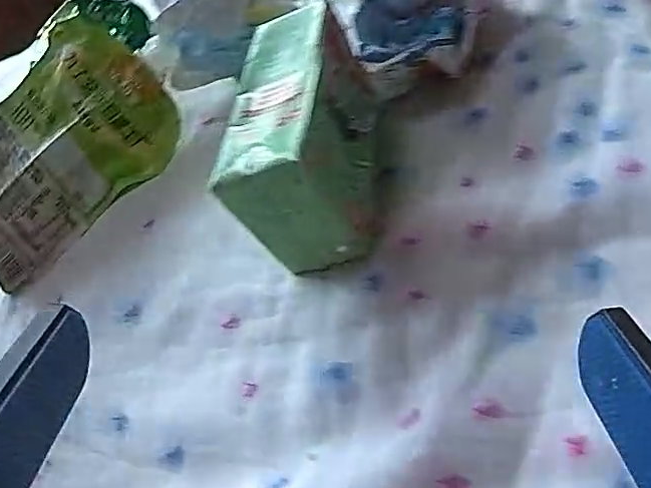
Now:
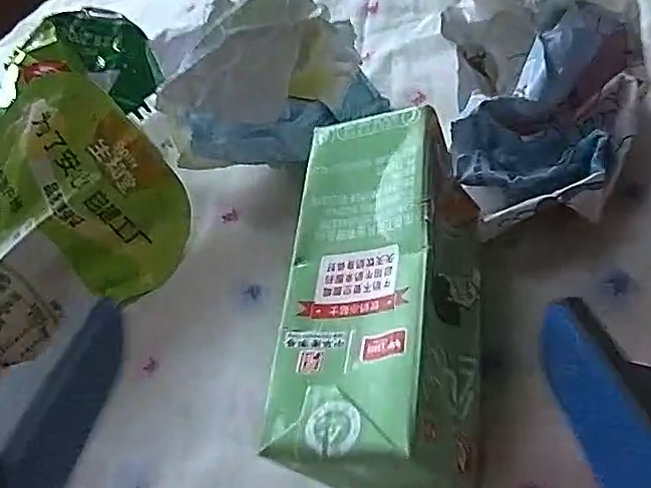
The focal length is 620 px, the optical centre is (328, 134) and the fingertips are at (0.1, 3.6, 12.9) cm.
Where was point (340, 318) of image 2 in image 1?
[265, 113]
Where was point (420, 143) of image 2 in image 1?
[320, 19]
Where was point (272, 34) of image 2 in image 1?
out of view
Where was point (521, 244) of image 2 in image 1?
[409, 99]
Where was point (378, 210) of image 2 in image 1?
[291, 58]
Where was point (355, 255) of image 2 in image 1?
[276, 82]
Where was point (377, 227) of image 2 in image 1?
[291, 66]
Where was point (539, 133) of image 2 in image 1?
[410, 19]
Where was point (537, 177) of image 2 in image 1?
[409, 46]
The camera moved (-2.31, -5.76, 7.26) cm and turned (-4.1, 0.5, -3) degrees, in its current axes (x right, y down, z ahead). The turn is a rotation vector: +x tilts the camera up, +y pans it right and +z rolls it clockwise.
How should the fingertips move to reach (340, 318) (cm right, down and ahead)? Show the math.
Same point in image 1: (265, 113)
Lens distortion: small
Corrected for the turn = (265, 113) rotated by (4.1, -0.5, 3) degrees = (262, 65)
Parallax in y = 65 - 318 = -253 px
Pixels from centre = 65 - 134 = -69 px
Depth = (focal length · move down - pixels from centre · move ahead) / parallax = (620 · (-5.76) - (-69) · 7.26) / (-253) = (-3571.2 - (-500.94)) / (-253) = -3070.26 / (-253) = 12.1 cm
Right of the camera = (x - centre x) · depth / focal length = (340 - 328) · 12.1 / 620 = 0.2 cm
Down from the camera = (y - centre y) · depth / focal length = (318 - 134) · 12.1 / 620 = 3.6 cm
From the fingertips = (right, down, depth) - fingertips = (0.2, 3.6, 12.1) - (0.1, 3.6, 12.9) = (0.1, 0.0, -0.8) cm
If I closed now, would that point be between the fingertips? yes
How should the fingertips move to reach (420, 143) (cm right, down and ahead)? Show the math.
Same point in image 1: (320, 19)
Lens distortion: small
Corrected for the turn = (320, 19) rotated by (4.1, -0.5, 3) degrees = (322, -28)
Parallax in y = -28 - 143 = -171 px
Pixels from centre = -28 - 134 = -162 px
Depth = (focal length · move down - pixels from centre · move ahead) / parallax = (620 · (-5.76) - (-162) · 7.26) / (-171) = (-3571.2 - (-1176.12)) / (-171) = -2395.08 / (-171) = 14.0 cm
Right of the camera = (x - centre x) · depth / focal length = (420 - 328) · 14.0 / 620 = 2.1 cm
Down from the camera = (y - centre y) · depth / focal length = (143 - 134) · 14.0 / 620 = 0.2 cm
From the fingertips = (right, down, depth) - fingertips = (2.1, 0.2, 14.0) - (0.1, 3.6, 12.9) = (2.0, -3.4, 1.1) cm
If I closed now, would that point be between the fingertips? no
